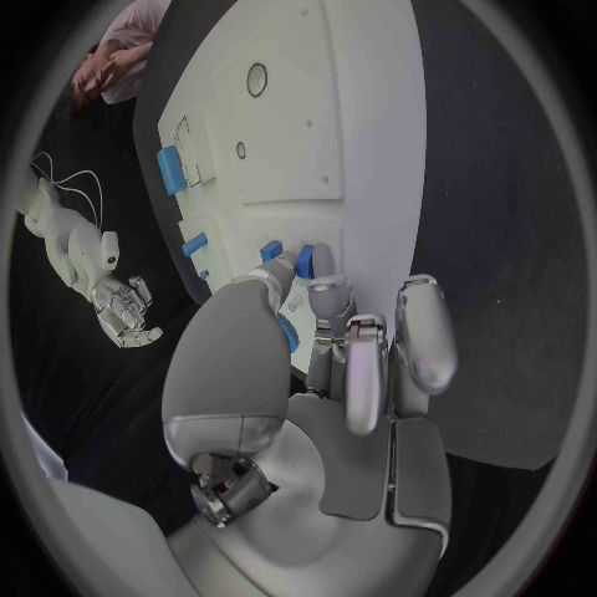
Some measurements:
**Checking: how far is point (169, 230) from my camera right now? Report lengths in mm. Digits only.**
336

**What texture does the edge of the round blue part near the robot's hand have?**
Ridged

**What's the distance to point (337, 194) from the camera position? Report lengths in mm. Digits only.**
109

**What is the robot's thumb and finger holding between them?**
A blue piece

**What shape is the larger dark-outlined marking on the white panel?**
Round

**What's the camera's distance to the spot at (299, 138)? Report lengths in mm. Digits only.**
99

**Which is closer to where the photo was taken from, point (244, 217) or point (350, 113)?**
point (350, 113)

